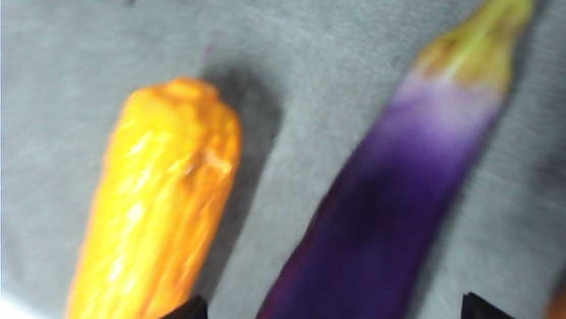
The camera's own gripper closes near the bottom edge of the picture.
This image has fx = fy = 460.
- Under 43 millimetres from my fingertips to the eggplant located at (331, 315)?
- Yes
